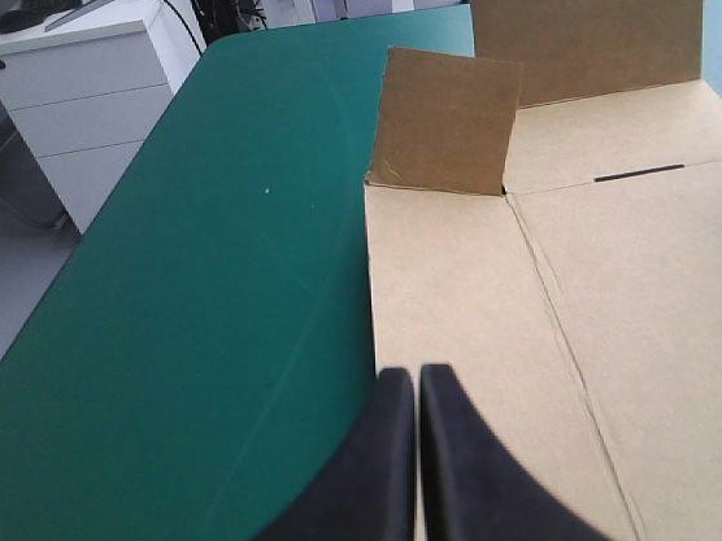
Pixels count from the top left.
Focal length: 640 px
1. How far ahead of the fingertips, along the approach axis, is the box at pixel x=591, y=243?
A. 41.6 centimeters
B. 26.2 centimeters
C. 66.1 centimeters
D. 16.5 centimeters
B
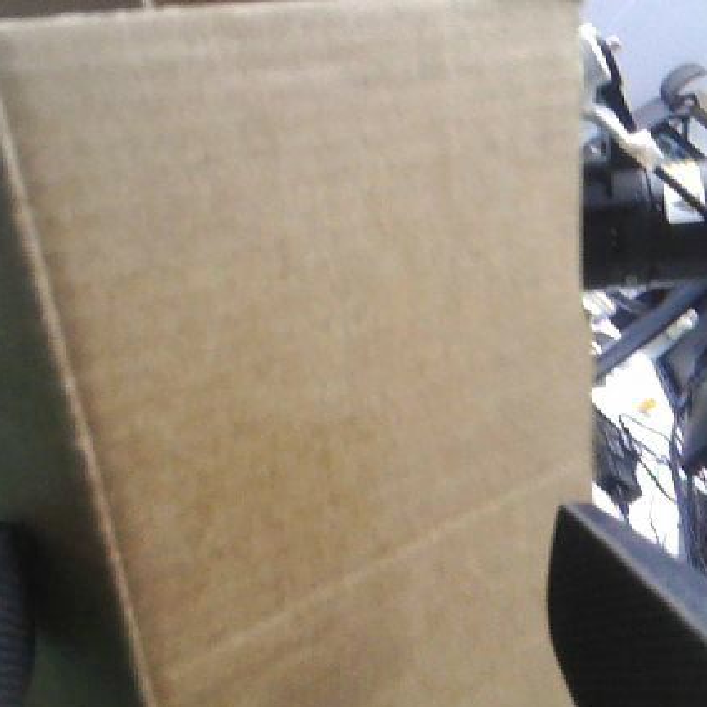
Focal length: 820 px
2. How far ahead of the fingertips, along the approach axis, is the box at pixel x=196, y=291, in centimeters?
0.6 centimeters
